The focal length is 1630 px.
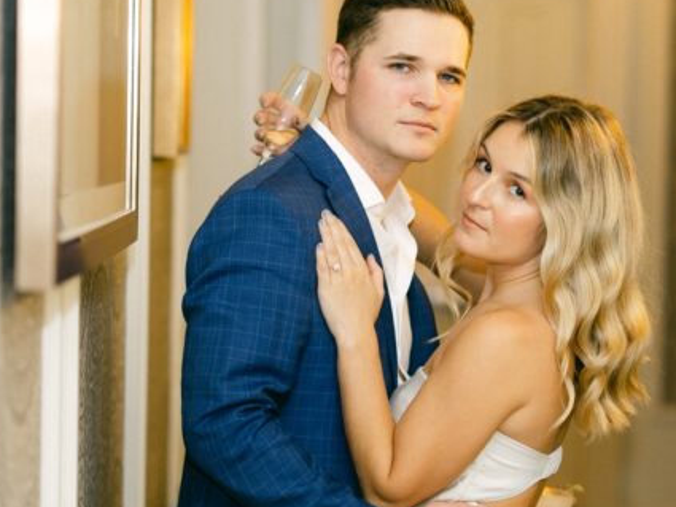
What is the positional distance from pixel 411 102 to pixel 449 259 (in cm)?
32

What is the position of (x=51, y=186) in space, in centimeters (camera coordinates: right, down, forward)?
(-27, -6, 153)

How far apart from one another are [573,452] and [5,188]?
562 cm

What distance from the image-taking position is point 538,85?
689cm

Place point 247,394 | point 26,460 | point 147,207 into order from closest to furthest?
point 26,460 → point 247,394 → point 147,207

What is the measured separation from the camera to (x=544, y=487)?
2612 millimetres

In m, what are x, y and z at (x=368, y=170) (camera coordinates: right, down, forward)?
(0.05, -0.13, 2.55)

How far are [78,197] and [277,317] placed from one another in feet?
1.70

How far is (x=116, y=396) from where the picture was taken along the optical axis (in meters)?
2.70

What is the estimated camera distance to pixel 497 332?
93.3 inches

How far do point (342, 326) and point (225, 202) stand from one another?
24 cm

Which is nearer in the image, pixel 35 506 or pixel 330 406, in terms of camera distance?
pixel 35 506

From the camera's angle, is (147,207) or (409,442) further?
(147,207)

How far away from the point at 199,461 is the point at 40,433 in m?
0.44

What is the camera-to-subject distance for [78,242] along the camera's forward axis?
1.71 m

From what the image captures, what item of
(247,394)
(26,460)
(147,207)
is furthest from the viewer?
(147,207)

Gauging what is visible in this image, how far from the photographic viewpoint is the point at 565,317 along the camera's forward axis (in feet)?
7.82

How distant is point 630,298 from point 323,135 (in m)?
0.53

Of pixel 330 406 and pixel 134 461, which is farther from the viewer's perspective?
pixel 134 461

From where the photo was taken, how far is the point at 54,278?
5.14 feet

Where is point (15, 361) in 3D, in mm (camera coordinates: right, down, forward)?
(-321, 108, 1634)

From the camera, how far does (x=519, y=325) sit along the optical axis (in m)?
2.39

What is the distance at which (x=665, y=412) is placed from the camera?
693cm
